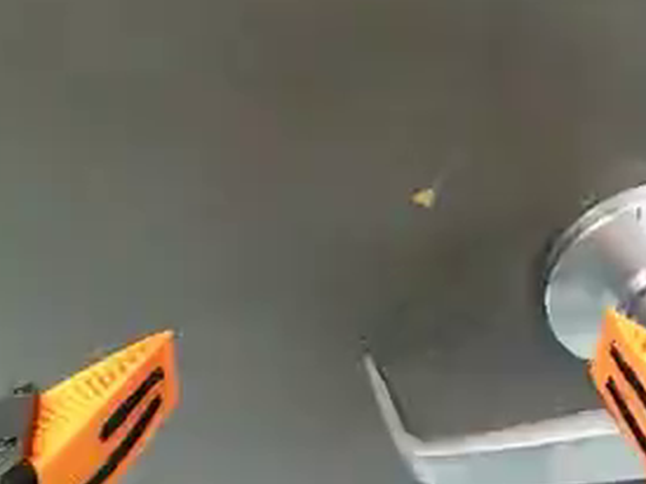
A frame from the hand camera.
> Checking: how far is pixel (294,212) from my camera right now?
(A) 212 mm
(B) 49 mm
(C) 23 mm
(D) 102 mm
A
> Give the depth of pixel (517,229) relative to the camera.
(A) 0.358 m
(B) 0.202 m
B
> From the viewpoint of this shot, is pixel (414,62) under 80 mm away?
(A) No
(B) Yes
A
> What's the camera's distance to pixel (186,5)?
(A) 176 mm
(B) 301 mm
A
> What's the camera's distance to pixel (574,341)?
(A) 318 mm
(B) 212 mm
B
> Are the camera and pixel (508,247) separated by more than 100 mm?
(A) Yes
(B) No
A
